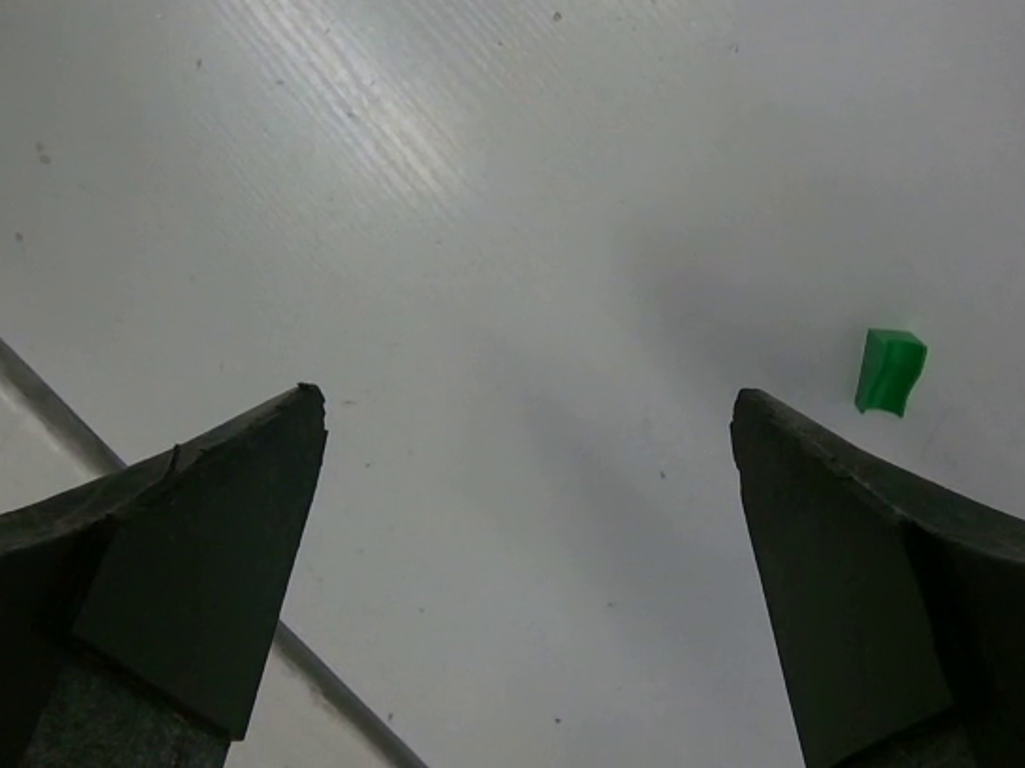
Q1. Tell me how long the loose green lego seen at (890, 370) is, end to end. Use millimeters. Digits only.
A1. 31

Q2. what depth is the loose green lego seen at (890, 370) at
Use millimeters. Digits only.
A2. 270

